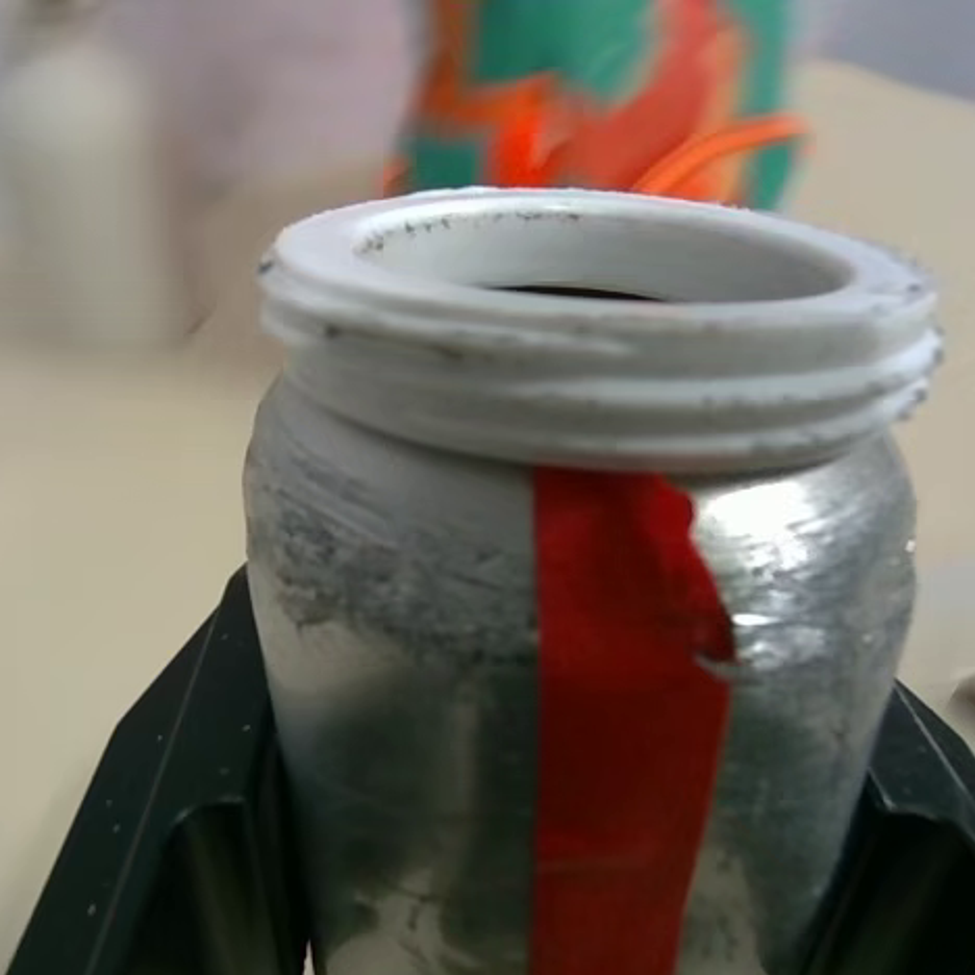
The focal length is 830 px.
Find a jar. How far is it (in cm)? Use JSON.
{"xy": [401, 369], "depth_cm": 5.2}
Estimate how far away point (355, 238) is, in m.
0.062
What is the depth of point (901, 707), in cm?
6.9
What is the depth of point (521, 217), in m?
0.068
